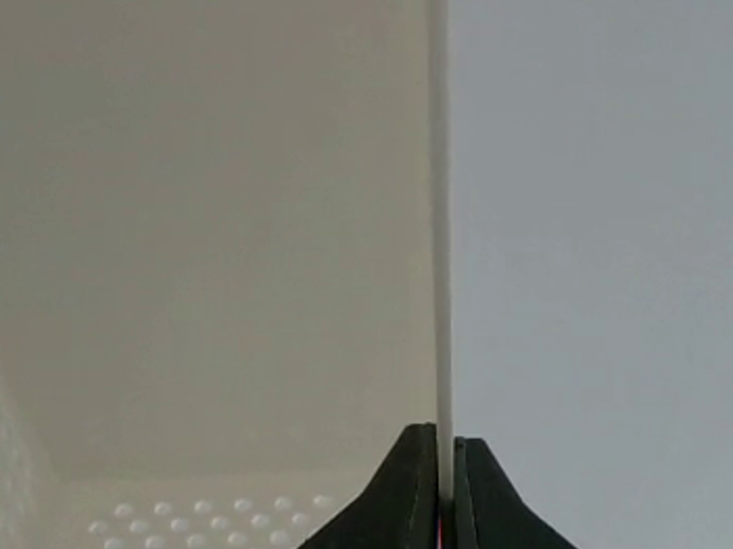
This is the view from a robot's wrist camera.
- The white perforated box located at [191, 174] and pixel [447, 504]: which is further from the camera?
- The white perforated box located at [191, 174]
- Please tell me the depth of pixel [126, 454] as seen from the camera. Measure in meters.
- 0.257 m
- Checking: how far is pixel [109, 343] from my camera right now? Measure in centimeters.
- 24.2 cm
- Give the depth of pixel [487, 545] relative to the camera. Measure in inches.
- 3.4 in
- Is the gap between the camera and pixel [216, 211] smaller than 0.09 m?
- No
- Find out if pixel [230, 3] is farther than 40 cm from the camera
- No
